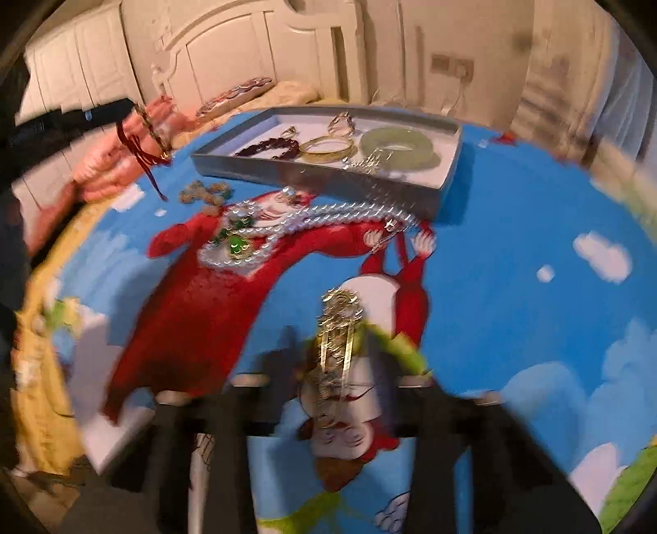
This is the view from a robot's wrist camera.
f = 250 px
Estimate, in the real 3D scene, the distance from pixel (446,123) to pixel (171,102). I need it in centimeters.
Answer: About 132.4 cm, straight-line.
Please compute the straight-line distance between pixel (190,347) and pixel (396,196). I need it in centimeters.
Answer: Best guess: 17.2 cm.
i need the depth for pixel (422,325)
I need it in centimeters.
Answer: It's 12.9 cm away.
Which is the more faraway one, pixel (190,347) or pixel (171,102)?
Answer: Pixel (171,102) is deeper.
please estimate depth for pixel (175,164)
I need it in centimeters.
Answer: 33.3 cm.
